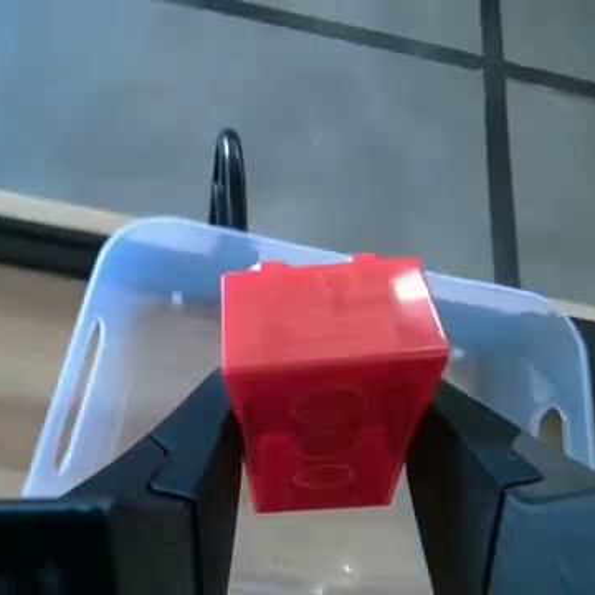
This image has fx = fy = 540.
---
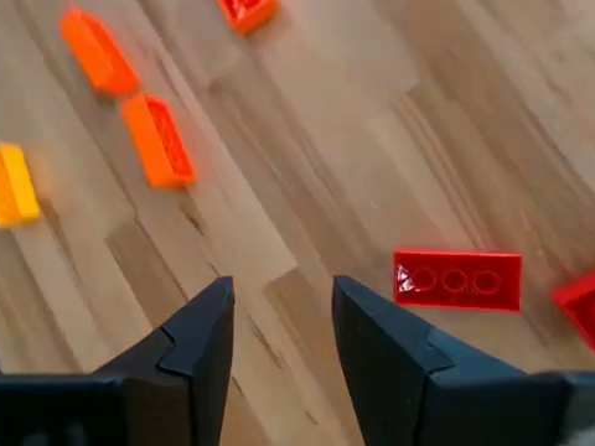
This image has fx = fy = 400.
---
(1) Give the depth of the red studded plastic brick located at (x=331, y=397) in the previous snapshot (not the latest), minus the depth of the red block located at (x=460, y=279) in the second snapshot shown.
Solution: -5.7 inches
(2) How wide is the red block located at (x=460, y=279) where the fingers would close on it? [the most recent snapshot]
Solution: ~1.2 inches
